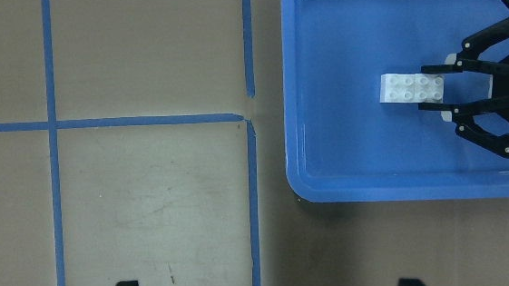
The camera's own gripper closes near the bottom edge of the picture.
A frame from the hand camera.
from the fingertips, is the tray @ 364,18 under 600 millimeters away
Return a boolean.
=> true
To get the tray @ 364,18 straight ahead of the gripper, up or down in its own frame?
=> up
